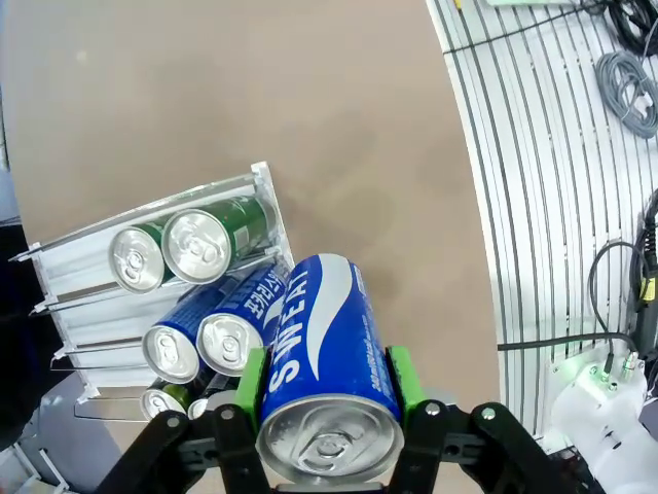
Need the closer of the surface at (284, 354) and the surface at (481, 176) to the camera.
The surface at (284, 354)
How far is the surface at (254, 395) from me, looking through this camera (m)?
0.115m
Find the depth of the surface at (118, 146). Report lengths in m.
0.369m
